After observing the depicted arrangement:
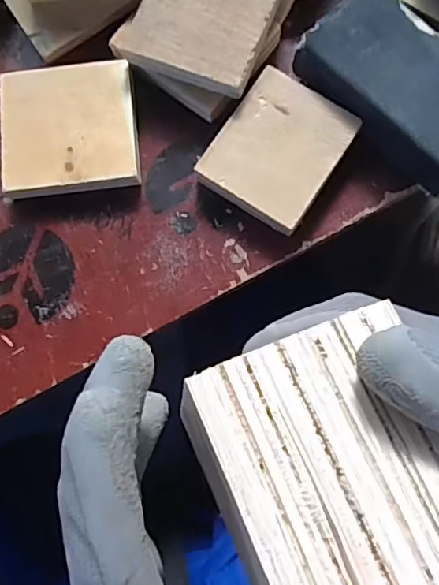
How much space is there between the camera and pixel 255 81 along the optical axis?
1.181 feet

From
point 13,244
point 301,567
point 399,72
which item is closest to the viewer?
point 301,567

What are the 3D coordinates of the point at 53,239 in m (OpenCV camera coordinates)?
(-0.113, -0.037, 0.374)

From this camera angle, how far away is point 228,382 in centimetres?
17.0

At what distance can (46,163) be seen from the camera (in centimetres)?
36.4

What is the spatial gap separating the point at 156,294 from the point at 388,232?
70.8cm

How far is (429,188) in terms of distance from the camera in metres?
0.356

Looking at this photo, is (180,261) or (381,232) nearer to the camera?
(180,261)

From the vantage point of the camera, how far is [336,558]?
0.156 meters

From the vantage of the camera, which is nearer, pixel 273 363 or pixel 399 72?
pixel 273 363

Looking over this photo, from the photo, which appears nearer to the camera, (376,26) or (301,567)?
(301,567)

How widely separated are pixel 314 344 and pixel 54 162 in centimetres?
25.7

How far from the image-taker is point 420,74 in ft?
1.108

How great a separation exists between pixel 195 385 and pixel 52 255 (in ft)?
0.774

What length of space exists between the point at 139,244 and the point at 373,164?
0.560 feet

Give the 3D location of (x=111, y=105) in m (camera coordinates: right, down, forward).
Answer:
(-0.074, -0.128, 0.368)

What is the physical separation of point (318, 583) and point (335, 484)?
0.087 ft

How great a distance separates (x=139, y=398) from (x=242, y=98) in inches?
9.32

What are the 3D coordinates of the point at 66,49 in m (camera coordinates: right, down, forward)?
(-0.109, -0.174, 0.384)

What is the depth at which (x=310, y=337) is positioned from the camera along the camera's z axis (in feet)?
0.580

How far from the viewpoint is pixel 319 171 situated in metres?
0.349

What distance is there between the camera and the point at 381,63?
1.119 feet

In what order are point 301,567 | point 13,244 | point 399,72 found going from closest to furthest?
point 301,567
point 399,72
point 13,244
